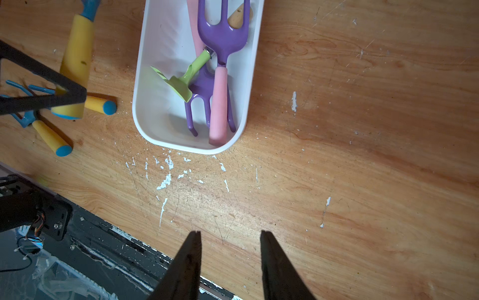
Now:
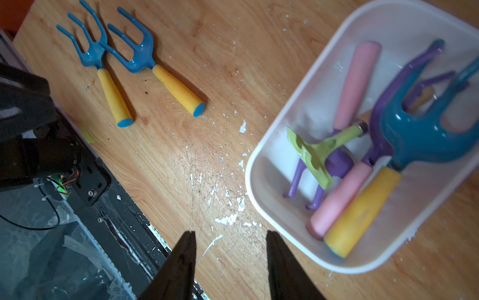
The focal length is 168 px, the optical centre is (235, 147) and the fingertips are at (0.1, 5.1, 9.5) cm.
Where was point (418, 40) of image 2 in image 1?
out of view
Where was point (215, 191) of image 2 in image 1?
[147, 164]
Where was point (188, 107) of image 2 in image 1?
[99, 109]
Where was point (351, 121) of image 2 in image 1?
[203, 49]
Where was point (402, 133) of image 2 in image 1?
[215, 37]
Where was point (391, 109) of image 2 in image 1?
[201, 22]
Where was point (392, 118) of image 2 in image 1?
[205, 28]
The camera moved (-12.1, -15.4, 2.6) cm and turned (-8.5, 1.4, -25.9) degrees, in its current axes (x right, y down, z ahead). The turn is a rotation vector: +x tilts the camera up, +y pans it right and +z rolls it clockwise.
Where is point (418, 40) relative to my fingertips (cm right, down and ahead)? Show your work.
Match in image 1: out of view, so can't triangulate
Depth by eye: about 18.0 cm
Right of the camera: about 19.7 cm
Down from the camera: about -10.7 cm
From the fingertips = (right, down, depth) - fingertips = (19.7, -10.7, 18.0) - (0.1, 5.1, 9.5) = (19.6, -15.8, 8.5) cm
Between the fingers? no
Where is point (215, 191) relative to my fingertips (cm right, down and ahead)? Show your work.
Match in image 1: (147, 164)
Lens distortion: small
With the camera's turn undone = (147, 164) rotated by (8.5, -1.4, 25.9) degrees = (148, 98)
Parallax in y = 98 - 191 = -93 px
Pixels from centre = 98 - 147 = -49 px
Depth = (focal length * move down - pixels from centre * move ahead) / parallax = (168 * (-15.4) - (-49) * 2.6) / (-93) = (-2587.2 - (-127.4)) / (-93) = -2459.8 / (-93) = 26.4 cm
Right of the camera: about -3.2 cm
Down from the camera: about 6.4 cm
From the fingertips = (right, down, depth) - fingertips = (-3.2, 6.4, 26.4) - (0.1, 5.1, 9.5) = (-3.3, 1.3, 16.9) cm
Between the fingers? no
